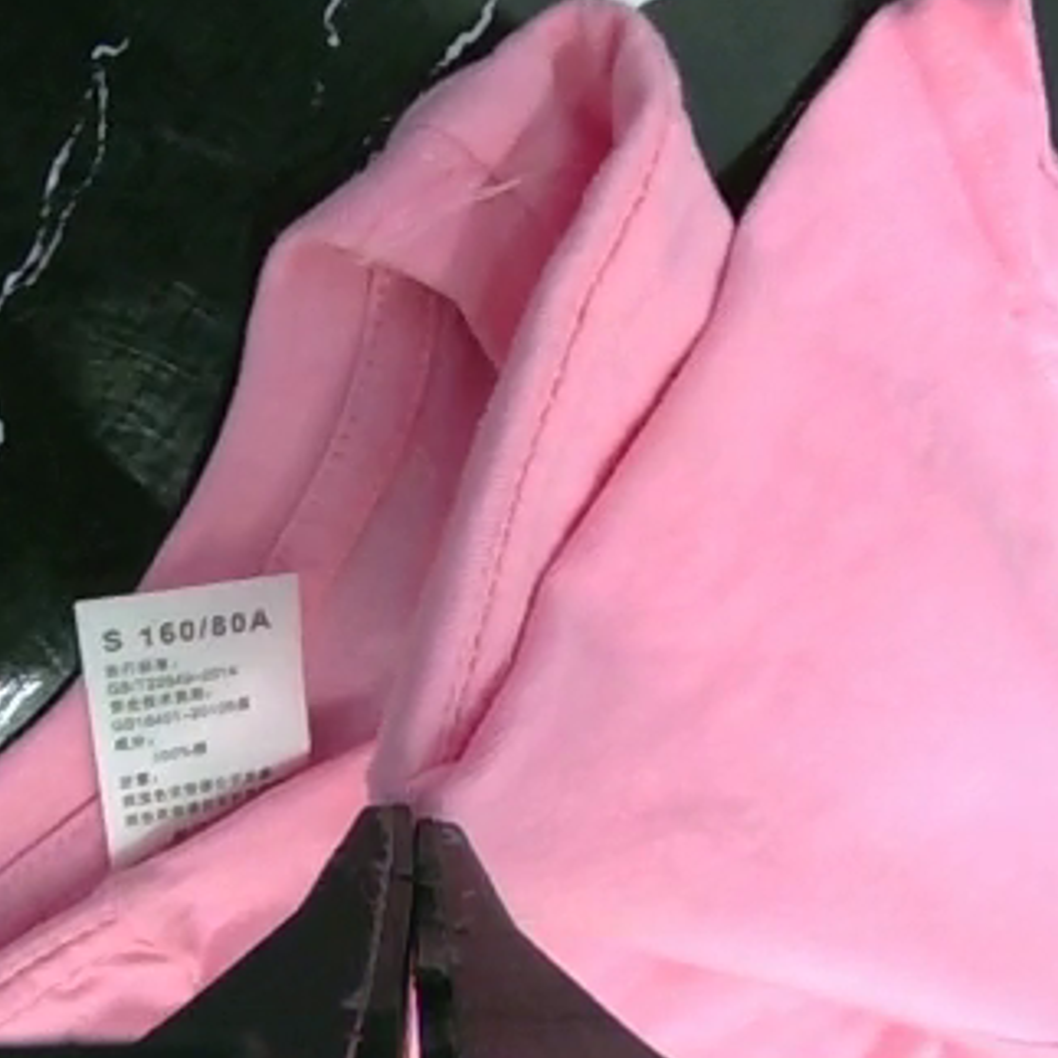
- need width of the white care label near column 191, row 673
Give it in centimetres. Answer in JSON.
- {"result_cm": 3.0}
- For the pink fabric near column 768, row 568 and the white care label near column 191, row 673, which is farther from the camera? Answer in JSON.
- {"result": "pink fabric"}
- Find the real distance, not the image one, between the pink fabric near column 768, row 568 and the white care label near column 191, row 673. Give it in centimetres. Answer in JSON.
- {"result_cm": 9.7}
